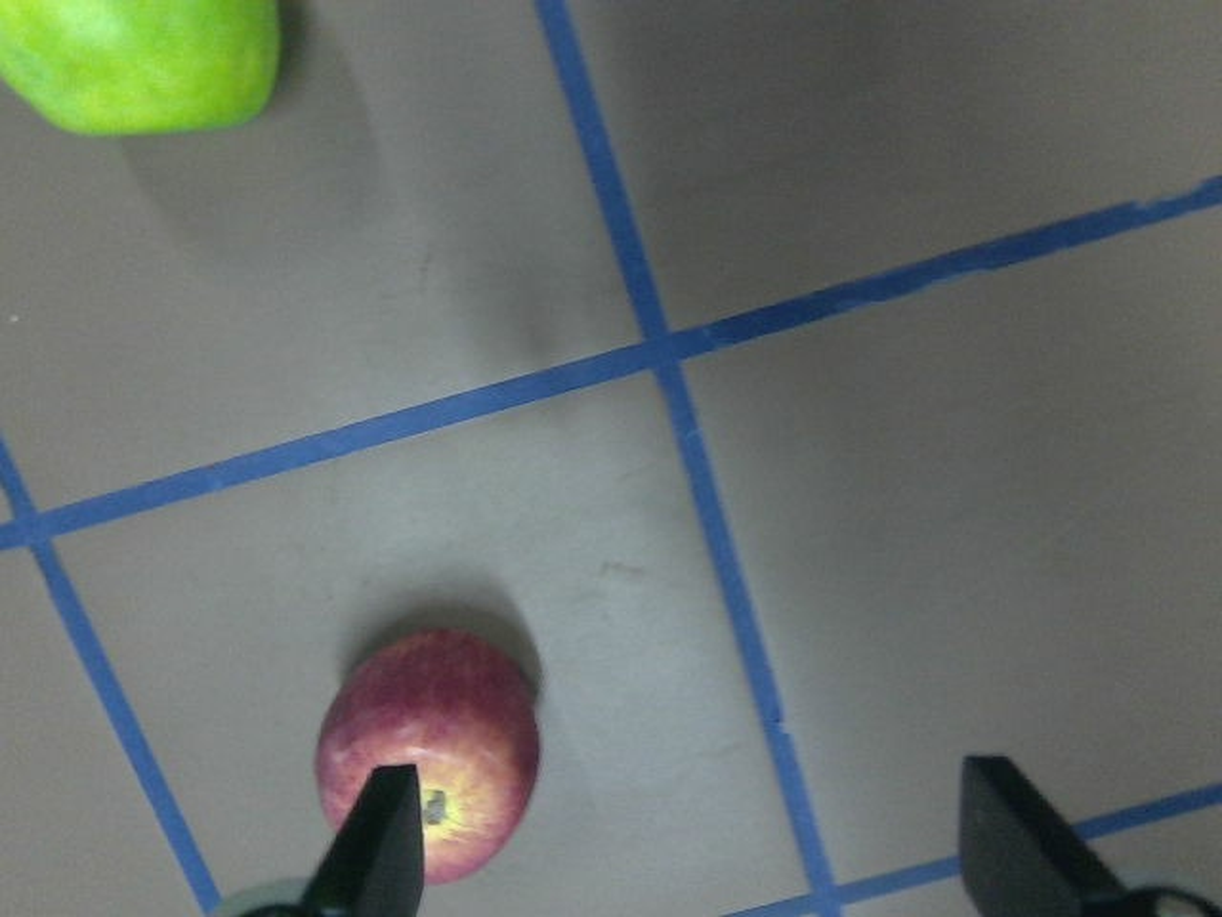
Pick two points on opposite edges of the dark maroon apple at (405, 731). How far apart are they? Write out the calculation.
Real size ≈ 7.0 cm
Endpoints: (340, 693), (526, 803)
Size in the image = √((526 − 340)² + (803 − 693)²) = 216 px
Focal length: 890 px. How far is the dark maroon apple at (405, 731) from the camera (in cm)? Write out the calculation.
Distance = focal length × real size ÷ size in the image = 890 × 7.0 ÷ 216 = 28.8 cm
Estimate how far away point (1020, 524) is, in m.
0.333
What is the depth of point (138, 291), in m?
0.302
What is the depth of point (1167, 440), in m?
0.328
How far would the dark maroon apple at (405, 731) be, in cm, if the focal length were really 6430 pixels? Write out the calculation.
Distance = focal length × real size ÷ size in the image = 6430 × 7.0 ÷ 216 = 208.4 cm
